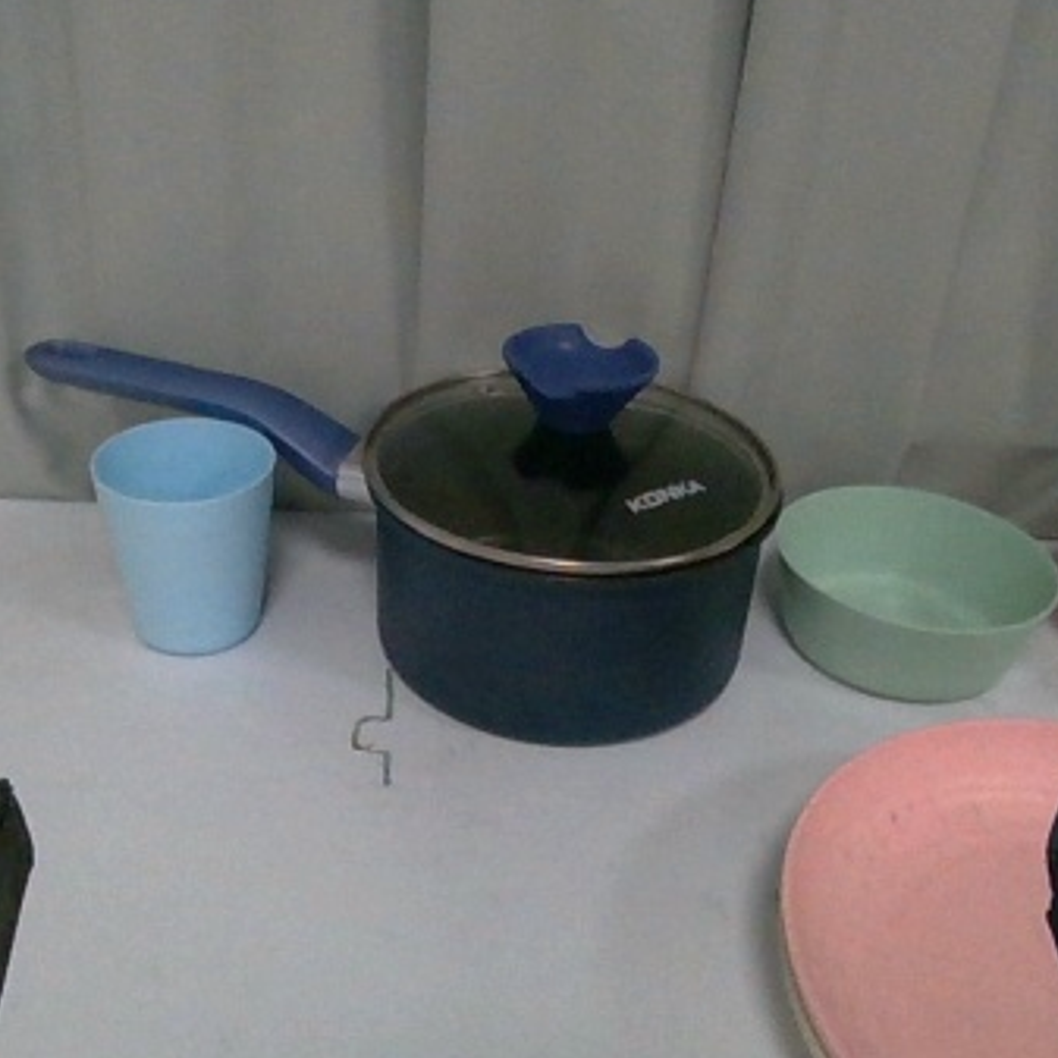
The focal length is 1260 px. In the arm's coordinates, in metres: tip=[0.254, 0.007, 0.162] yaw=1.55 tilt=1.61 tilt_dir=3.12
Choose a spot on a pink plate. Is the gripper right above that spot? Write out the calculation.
Pink plate: at (946, 858)
Spot straight below the gripper: below the image
Gap right in the image ≈ 0.196 m
Gap up in the image ≈ 0.255 m
Image right, in the arm's axes = (cos(yaw), sin(yaw)) = (cos(1.55), sin(1.55)) = (0.021, 1.000)
Image up, in the arm's axes = (-sin(yaw), cos(yaw)) = (-1.000, 0.021)
Move = gap right × image right + gap up × image up = 0.196 × (0.021, 1.000) + 0.255 × (-1.000, 0.021) = (-0.251, 0.201) m
Goal = tip + move = (0.254, 0.007) + (-0.251, 0.201) = (0.003, 0.208) m
Distance to move = √((-0.251)² + 0.201²) = 0.322 m
Lined up (within 0.02 m)? 0.322 ≥ 0.02, so no
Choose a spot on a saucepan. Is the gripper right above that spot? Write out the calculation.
Saucepan: at (576, 620)
Spot straight below the gripper: below the image
Gap right in the image ≈ 0.066 m
Gap up in the image ≈ 0.317 m
Image right, in the arm's axes = (cos(yaw), sin(yaw)) = (cos(1.55), sin(1.55)) = (0.021, 1.000)
Image up, in the arm's axes = (-sin(yaw), cos(yaw)) = (-1.000, 0.021)
Move = gap right × image right + gap up × image up = 0.066 × (0.021, 1.000) + 0.317 × (-1.000, 0.021) = (-0.316, 0.073) m
Goal = tip + move = (0.254, 0.007) + (-0.316, 0.073) = (-0.062, 0.080) m
Distance to move = √((-0.316)² + 0.073²) = 0.324 m
Lined up (within 0.02 m)? 0.324 ≥ 0.02, so no
